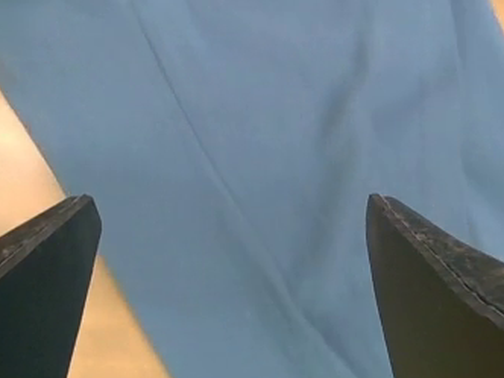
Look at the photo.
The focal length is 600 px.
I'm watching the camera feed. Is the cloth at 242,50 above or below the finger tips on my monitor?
The cloth at 242,50 appears above the finger tips in the picture.

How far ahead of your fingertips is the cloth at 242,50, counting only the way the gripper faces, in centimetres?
It's 15.5 cm.

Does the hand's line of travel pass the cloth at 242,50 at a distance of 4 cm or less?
no

